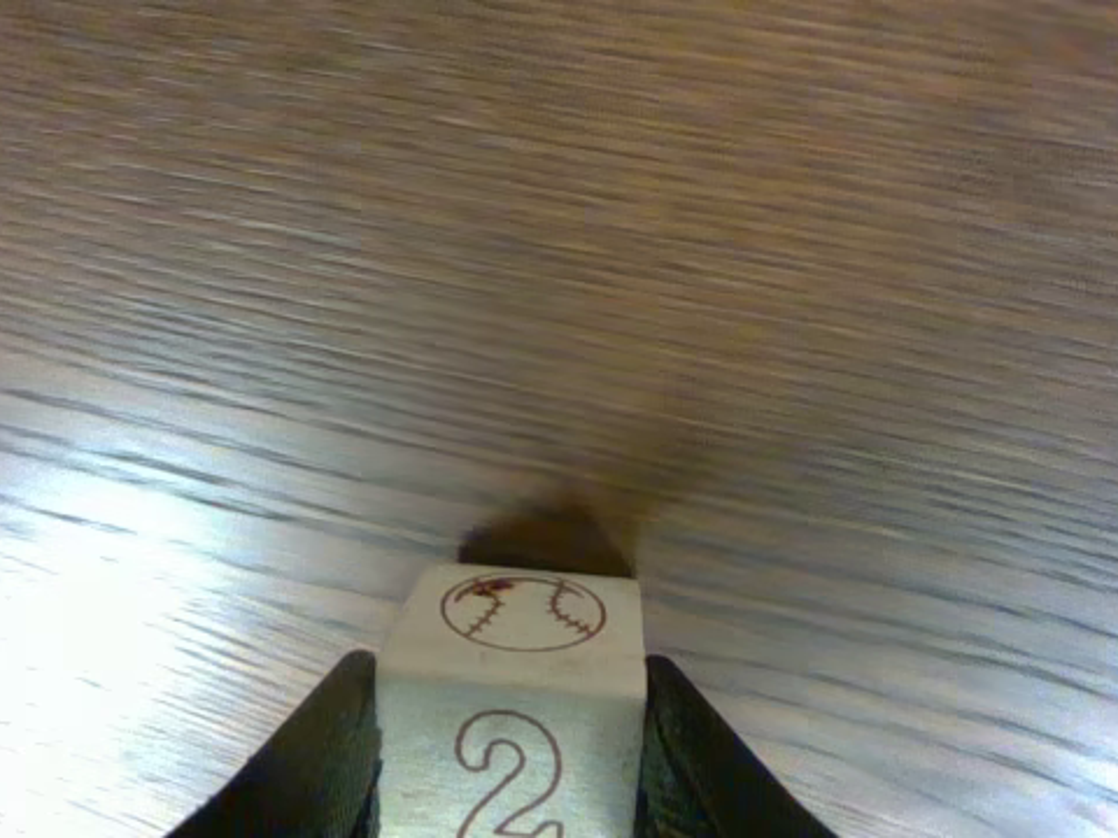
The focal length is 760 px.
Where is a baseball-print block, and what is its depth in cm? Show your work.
Location: (513, 655)
Edge pixels: (378, 701), (644, 701)
Span in pixels = 644 − 378 = 266 px
Physical span ≈ 2.9 cm
Distance from the camera = focal length × physical span ÷ span in pixels = 760 × 2.9 ÷ 266 = 8.3 cm
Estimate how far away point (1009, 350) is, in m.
0.091
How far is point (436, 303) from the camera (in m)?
0.106
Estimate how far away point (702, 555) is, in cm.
10.6
